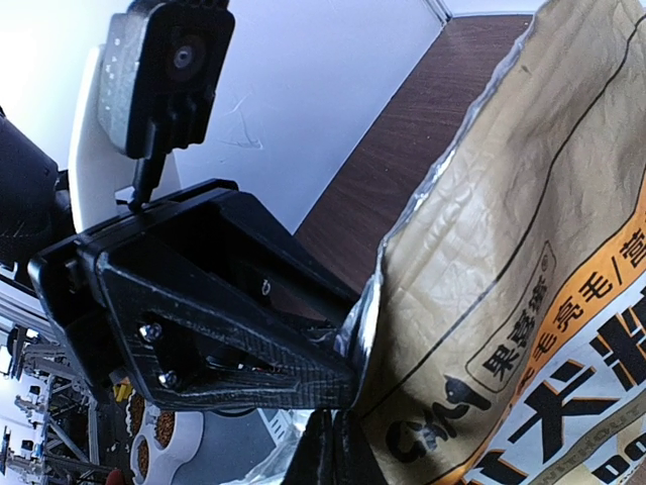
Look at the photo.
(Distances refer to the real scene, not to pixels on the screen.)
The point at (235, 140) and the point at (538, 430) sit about 58 centimetres from each other.
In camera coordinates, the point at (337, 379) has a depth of 9 centimetres.
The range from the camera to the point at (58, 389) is 275 centimetres.
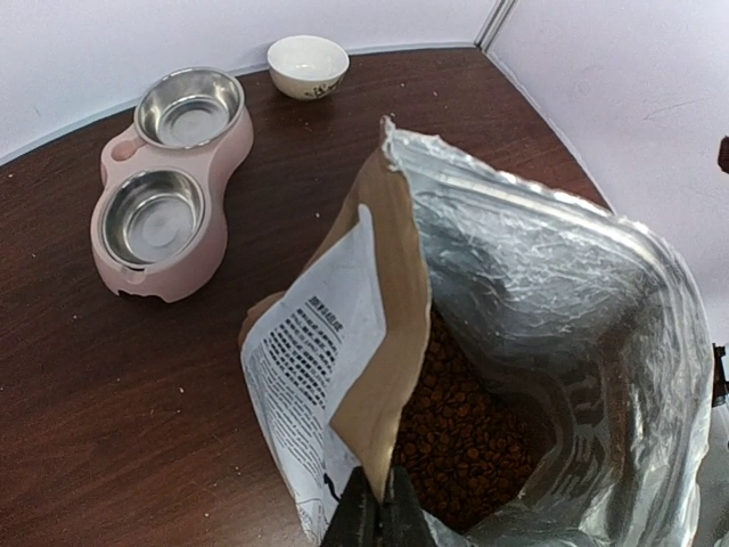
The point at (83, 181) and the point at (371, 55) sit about 52 centimetres from each other.
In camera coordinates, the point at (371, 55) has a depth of 61 centimetres.
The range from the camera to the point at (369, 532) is 7 centimetres.
